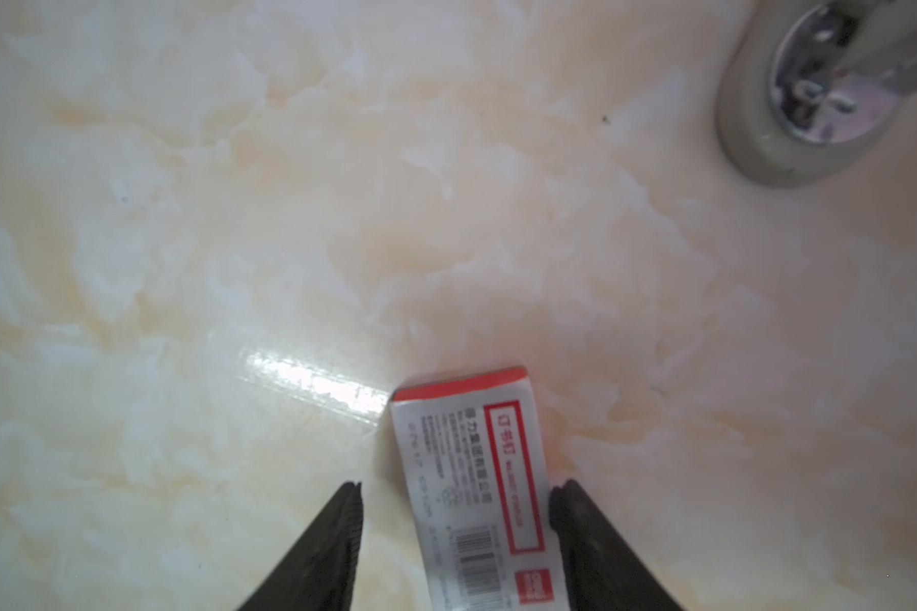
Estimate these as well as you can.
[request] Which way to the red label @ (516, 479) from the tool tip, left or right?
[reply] Right
